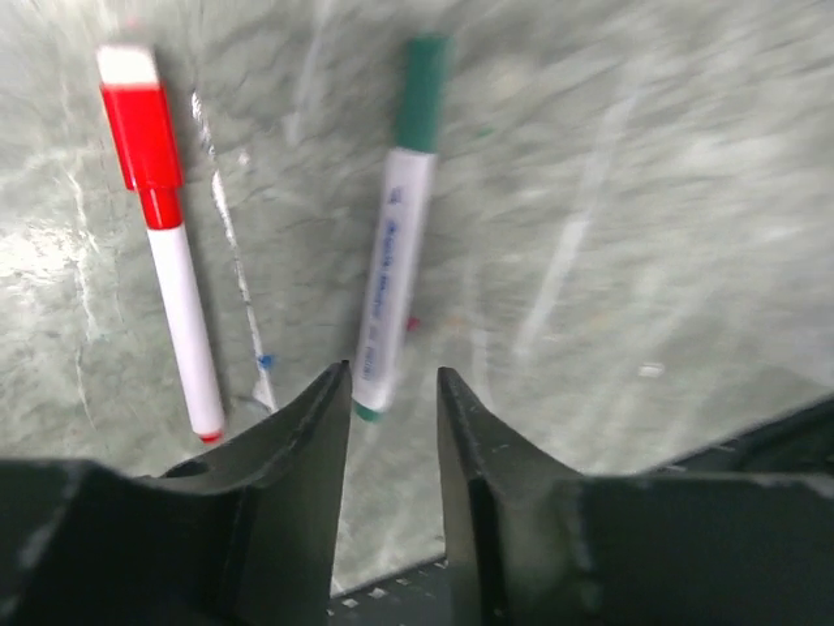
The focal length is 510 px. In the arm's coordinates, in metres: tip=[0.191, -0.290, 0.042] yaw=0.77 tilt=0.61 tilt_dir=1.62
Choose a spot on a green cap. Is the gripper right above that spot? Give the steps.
Green cap: pixel (426, 64)
Where the gripper would land: (366, 340)
Offset right in the image ≈ 0.019 m
Offset up in the image ≈ 0.083 m
Image right, in the arm's axes = (cos(yaw), sin(yaw)) = (cos(0.77), sin(0.77)) = (0.718, 0.696)
Image up, in the arm's axes = (-sin(yaw), cos(yaw)) = (-0.696, 0.718)
Move = offset right × image right + offset up × image up = 0.019 × (0.718, 0.696) + 0.083 × (-0.696, 0.718) = (-0.044, 0.073) m
Goal = tip + move = (0.191, -0.290) + (-0.044, 0.073) = (0.147, -0.217) m
Distance to move = √((-0.044)² + 0.073²) = 0.085 m
Lined up (within 0.02 m)? 0.085 ≥ 0.02, so no
